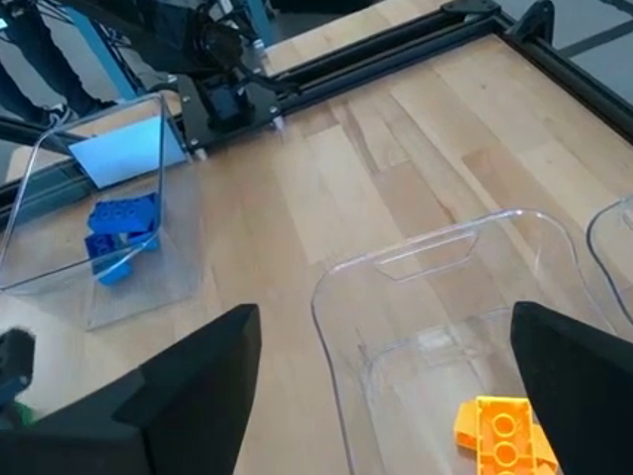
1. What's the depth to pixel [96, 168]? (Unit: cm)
about 59.1 centimetres
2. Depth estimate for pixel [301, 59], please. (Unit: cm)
about 68.9 centimetres
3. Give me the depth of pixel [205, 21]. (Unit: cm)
about 52.5 centimetres
